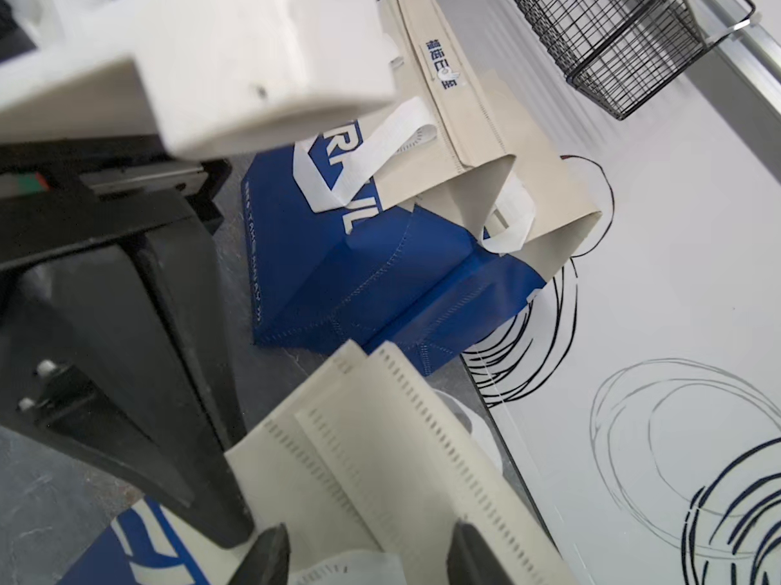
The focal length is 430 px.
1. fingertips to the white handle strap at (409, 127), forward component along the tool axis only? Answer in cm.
23.7
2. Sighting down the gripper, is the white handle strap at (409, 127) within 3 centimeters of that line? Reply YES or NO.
NO.
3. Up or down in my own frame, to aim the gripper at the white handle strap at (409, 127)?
up
